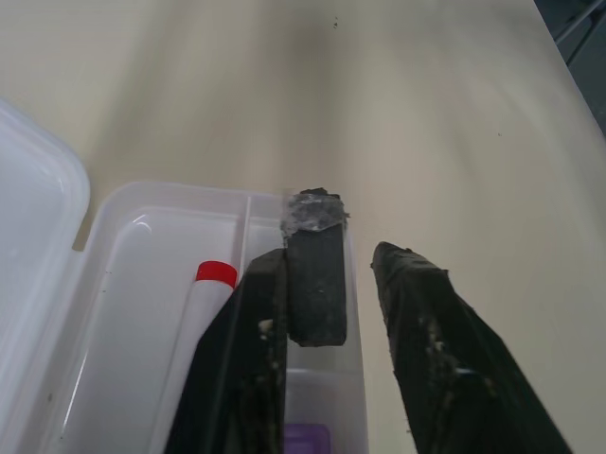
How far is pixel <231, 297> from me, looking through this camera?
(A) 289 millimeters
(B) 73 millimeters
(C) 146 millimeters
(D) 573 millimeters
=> (B)
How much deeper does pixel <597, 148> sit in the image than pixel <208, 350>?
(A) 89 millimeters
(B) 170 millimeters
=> (B)
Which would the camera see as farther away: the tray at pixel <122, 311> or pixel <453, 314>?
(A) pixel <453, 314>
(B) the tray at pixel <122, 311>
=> (B)
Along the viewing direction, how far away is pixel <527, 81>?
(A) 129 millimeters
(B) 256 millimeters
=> (B)
